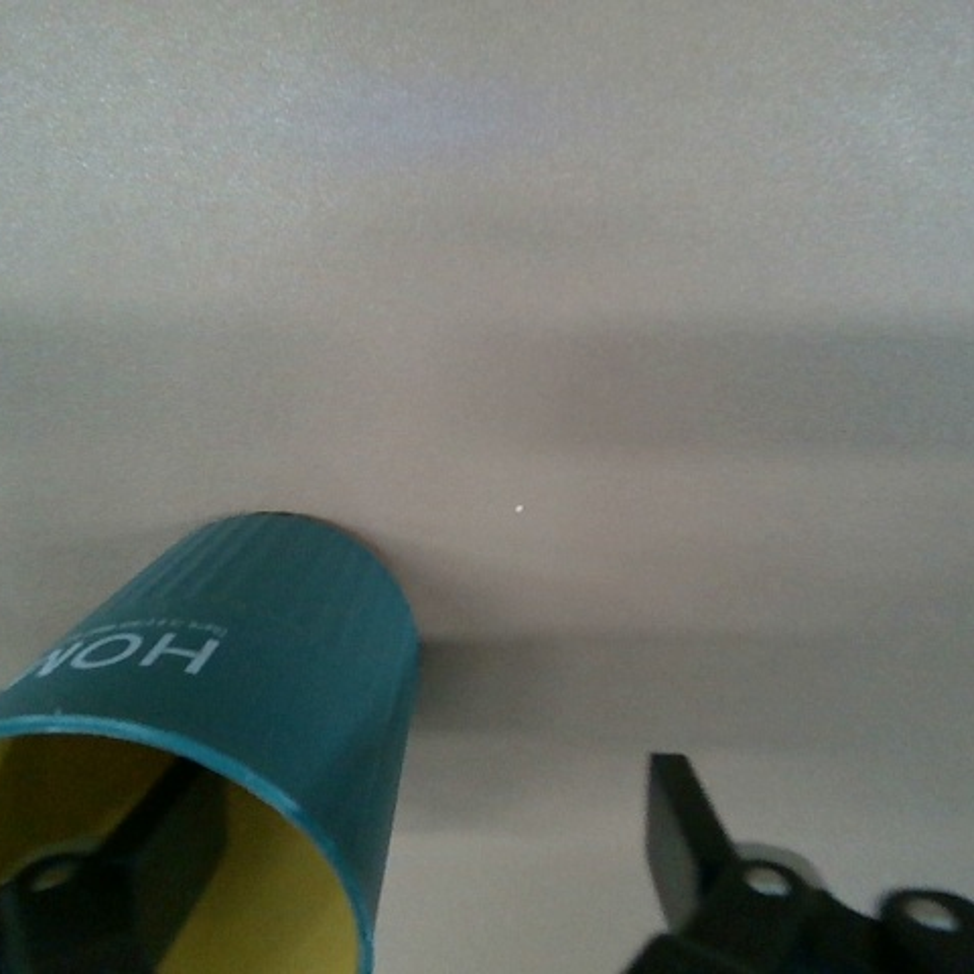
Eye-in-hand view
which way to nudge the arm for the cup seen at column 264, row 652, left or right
left

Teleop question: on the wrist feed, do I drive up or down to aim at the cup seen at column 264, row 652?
up

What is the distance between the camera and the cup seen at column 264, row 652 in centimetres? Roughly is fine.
14

